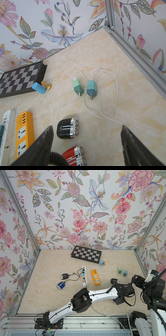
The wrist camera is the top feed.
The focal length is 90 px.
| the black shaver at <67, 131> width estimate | 0.071 metres |
